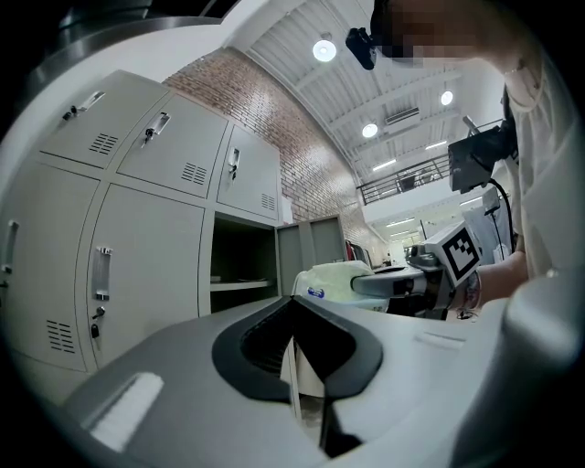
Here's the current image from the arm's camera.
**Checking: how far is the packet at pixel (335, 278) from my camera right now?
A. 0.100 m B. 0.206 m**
B

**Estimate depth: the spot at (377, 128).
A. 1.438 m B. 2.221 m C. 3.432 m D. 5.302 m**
C

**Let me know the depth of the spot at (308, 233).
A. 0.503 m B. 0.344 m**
A

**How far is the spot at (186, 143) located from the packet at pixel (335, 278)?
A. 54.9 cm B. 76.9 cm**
A

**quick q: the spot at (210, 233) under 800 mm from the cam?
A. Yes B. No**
A

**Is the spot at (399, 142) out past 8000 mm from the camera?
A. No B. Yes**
A

